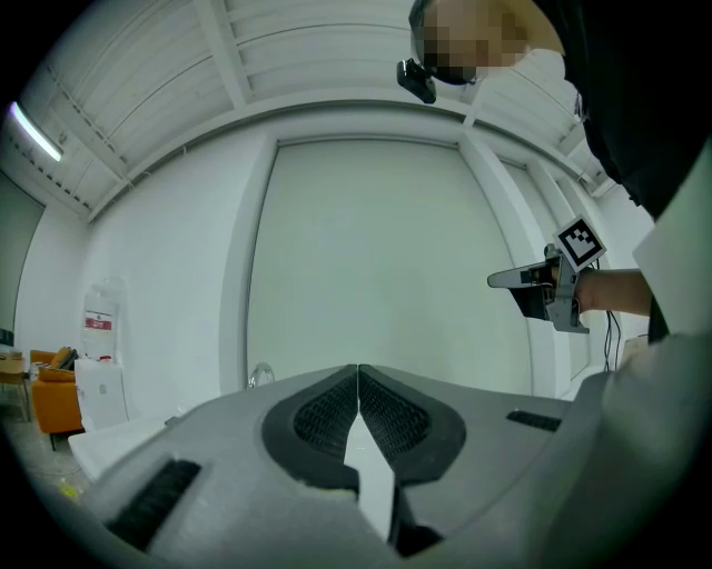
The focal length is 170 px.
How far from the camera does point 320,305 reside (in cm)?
73.9

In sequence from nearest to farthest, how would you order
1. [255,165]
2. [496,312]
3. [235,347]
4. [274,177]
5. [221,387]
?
[221,387] → [235,347] → [496,312] → [255,165] → [274,177]

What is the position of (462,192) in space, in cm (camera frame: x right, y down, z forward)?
(75.8, -65.6, 100.0)

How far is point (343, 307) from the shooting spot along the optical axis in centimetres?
73.8

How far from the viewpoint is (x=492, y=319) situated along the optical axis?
730 mm

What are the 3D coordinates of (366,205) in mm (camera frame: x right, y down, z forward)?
(59, -461, 922)

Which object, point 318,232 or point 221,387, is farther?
point 318,232

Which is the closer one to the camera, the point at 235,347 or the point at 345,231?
the point at 235,347

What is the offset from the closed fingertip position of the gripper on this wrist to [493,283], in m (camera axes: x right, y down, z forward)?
(0.224, -0.054, 0.129)

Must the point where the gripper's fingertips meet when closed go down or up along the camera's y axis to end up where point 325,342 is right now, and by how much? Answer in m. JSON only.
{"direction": "down", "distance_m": 0.199}

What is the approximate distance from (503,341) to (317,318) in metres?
0.959

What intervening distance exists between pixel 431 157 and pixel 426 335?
137.6 cm

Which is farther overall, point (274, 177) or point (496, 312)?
point (274, 177)

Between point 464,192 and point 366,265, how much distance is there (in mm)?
947

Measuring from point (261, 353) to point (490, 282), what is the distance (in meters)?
0.841

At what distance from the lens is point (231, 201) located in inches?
28.36

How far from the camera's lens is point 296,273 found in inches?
30.81

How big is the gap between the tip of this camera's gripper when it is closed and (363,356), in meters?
0.618

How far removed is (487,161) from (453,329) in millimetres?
1343

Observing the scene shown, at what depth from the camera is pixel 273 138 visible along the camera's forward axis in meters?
1.023

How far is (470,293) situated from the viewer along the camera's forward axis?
769 millimetres

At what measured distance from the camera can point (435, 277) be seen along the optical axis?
793 millimetres

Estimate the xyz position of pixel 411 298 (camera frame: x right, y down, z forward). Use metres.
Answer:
(0.254, 0.067, 0.756)

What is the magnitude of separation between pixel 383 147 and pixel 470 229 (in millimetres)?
947

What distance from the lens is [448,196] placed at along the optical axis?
0.978 m

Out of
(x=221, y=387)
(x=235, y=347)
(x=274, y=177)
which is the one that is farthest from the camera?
(x=274, y=177)

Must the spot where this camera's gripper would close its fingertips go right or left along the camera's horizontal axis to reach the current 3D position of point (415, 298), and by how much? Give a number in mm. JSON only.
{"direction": "right", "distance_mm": 268}
